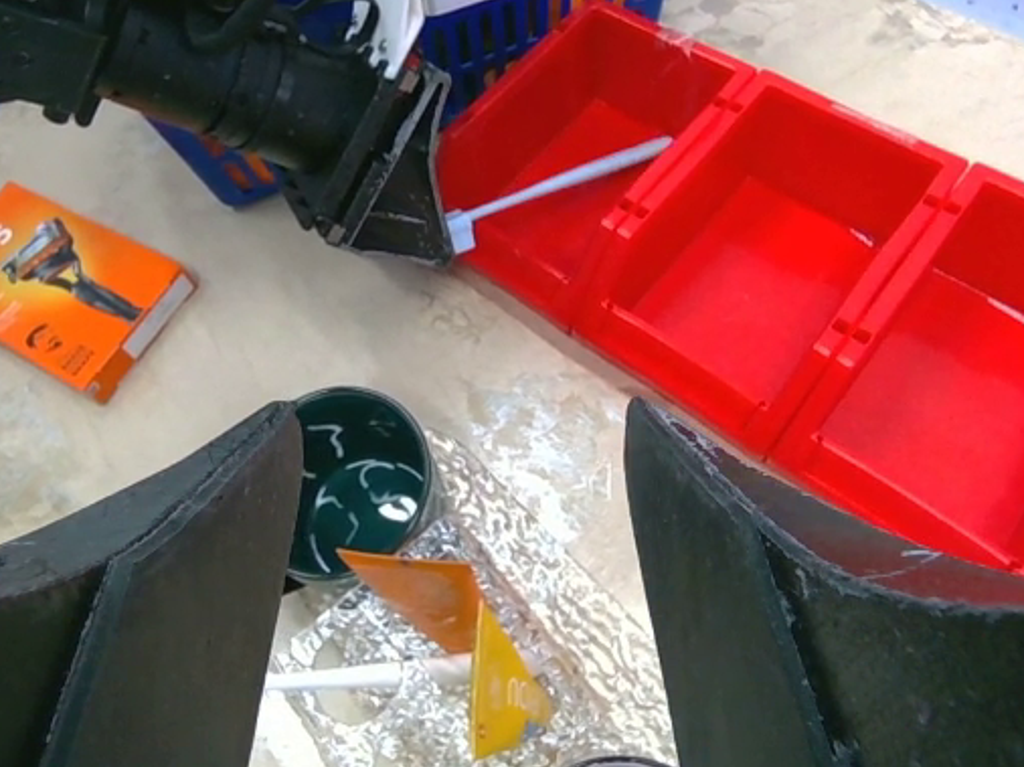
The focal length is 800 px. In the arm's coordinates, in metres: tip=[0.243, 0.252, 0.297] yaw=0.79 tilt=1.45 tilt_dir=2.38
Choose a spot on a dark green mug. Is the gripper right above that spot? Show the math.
Dark green mug: pixel (367, 466)
Spot straight below the gripper: (553, 669)
Gap right in the image ≈ -0.094 m
Gap up in the image ≈ 0.103 m
Image right, in the arm's axes = (cos(yaw), sin(yaw)) = (cos(0.79), sin(0.79)) = (0.704, 0.710)
Image up, in the arm's axes = (-sin(yaw), cos(yaw)) = (-0.710, 0.704)
Move = gap right · image right + gap up · image up = -0.094 · (0.704, 0.710) + 0.103 · (-0.710, 0.704) = (-0.139, 0.006) m
Target = tip + move = (0.243, 0.252) + (-0.139, 0.006) = (0.104, 0.258) m
Length of the move = √((-0.139)² + 0.006²) = 0.139 m
Lined up (within 0.02 m)? 0.139 ≥ 0.02, so no
